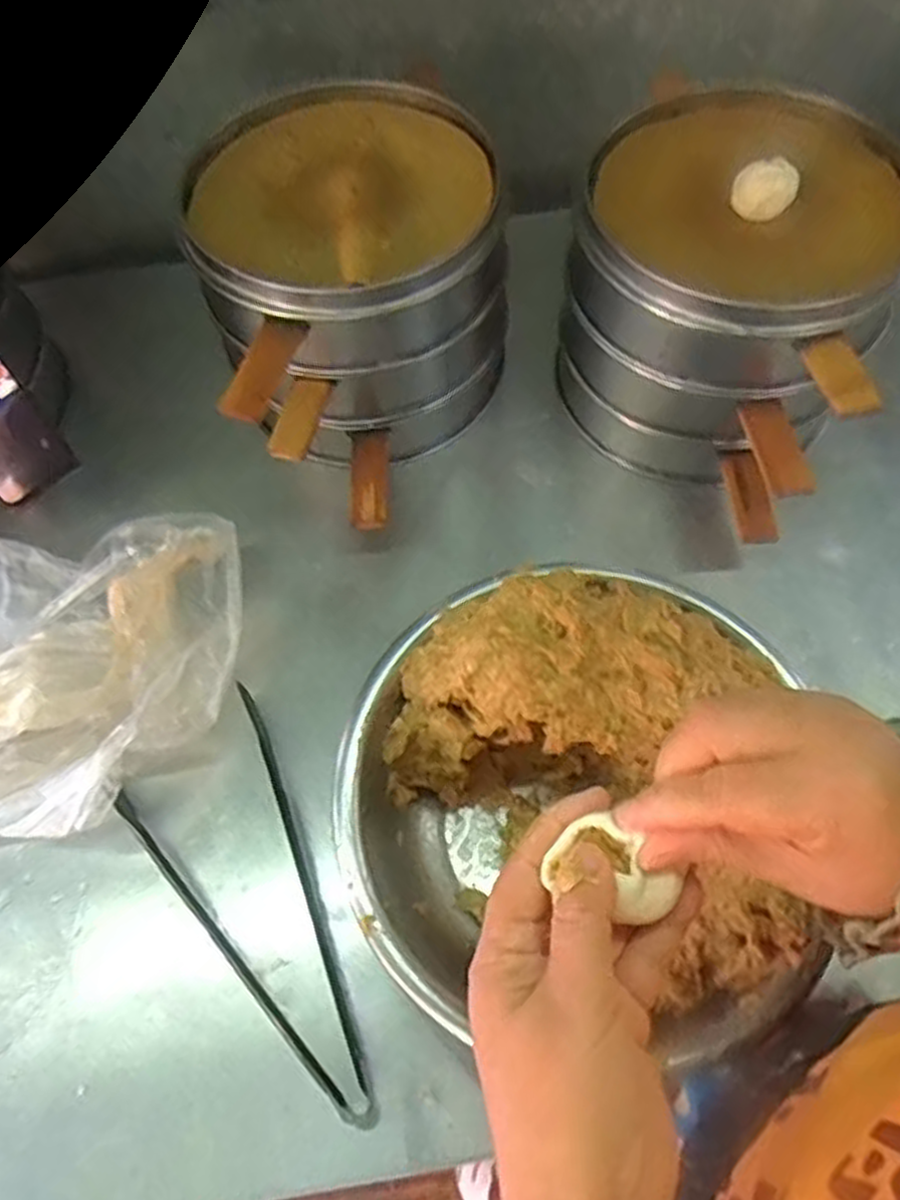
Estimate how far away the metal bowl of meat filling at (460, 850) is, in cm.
47.8
